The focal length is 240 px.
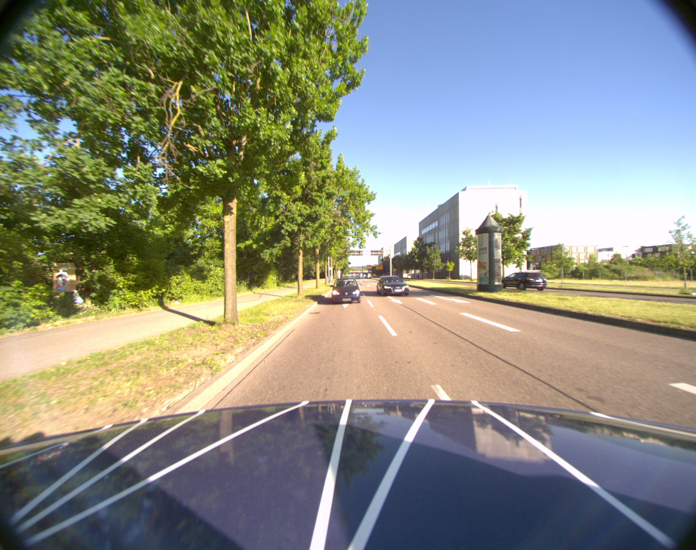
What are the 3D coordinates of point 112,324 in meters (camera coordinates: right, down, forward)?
(-7.43, 1.48, 7.68)

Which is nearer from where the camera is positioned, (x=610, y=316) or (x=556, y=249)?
(x=610, y=316)

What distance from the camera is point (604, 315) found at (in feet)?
24.9

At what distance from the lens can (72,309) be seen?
7.44 m

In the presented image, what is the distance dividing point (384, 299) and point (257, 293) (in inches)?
433

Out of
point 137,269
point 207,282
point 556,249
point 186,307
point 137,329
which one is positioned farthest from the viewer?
point 556,249

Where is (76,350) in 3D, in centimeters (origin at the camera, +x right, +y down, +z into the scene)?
(-588, 155, 527)

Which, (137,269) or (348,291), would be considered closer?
(137,269)

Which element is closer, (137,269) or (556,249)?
(137,269)

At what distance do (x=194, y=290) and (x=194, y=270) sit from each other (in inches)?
64.4

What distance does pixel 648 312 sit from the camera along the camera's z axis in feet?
26.2

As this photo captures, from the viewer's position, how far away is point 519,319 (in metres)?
8.50

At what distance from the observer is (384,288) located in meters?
18.4

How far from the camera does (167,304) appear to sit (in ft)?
36.7

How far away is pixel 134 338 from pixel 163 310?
485 centimetres

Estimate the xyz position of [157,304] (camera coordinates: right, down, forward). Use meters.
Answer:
(-8.38, 1.16, 10.67)

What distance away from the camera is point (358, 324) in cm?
861

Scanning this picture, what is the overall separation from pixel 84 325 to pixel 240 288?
10.9 meters

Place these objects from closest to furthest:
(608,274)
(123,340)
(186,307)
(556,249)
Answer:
(123,340), (186,307), (556,249), (608,274)

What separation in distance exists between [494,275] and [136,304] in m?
18.8

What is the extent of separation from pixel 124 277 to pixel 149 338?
442cm

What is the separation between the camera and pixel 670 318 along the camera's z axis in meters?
6.82

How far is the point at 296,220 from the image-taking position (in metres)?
13.1
